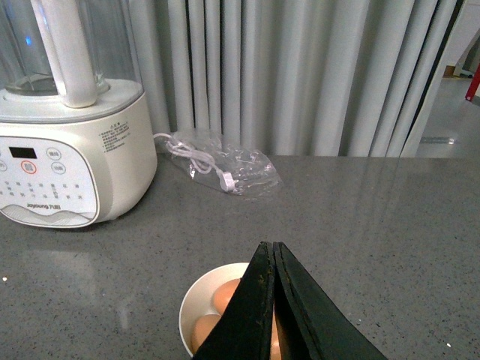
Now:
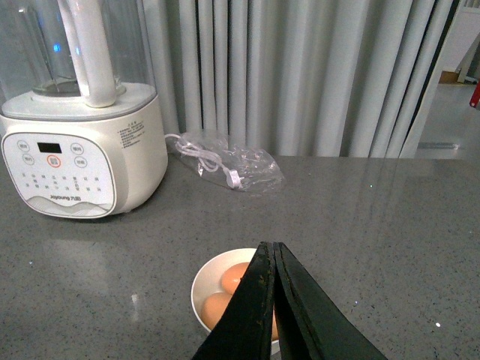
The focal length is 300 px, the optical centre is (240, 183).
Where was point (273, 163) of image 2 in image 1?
[269, 164]
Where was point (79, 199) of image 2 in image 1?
[59, 208]
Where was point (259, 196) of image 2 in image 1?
[254, 201]
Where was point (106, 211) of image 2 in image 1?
[88, 220]
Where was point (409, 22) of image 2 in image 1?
[413, 14]
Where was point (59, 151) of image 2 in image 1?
[34, 157]
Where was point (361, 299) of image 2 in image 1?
[365, 316]
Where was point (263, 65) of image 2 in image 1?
[258, 61]
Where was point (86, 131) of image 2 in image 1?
[64, 134]
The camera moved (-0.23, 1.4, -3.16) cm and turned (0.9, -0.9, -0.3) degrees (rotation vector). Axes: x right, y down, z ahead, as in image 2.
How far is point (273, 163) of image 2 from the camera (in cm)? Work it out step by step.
In image 1: (269, 164)
Lens distortion: small
With the camera's turn undone = (269, 164) rotated by (-0.9, 0.9, 0.3) degrees = (274, 169)
Parallax in y = 169 - 163 = 6 px, too small to triangulate
Estimated depth ≈ 57.5 cm
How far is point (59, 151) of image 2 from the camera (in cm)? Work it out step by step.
In image 1: (34, 157)
Lens distortion: small
With the camera's turn undone = (34, 157) rotated by (-0.9, 0.9, 0.3) degrees = (41, 161)
Parallax in x = 41 - 59 = -18 px
Pixels from centre = 41 - 240 = -199 px
Depth = (focal length × move right - pixels from centre × move ahead) / parallax = (300 × (-0.23) - (-199) × (-3.16)) / (-18) = (-69 - 628.84) / (-18) = -697.84 / (-18) = 38.8 cm
